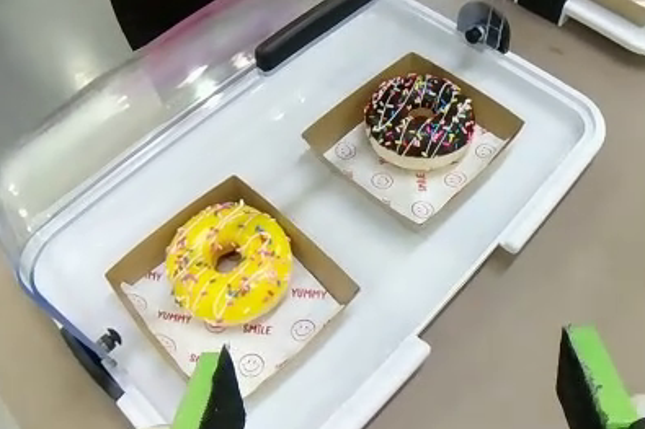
[INFO] true width of the yellow donut at <235, 297>: 9.1 cm.
[INFO] viewer distance to the yellow donut at <235, 297>: 39.5 cm.
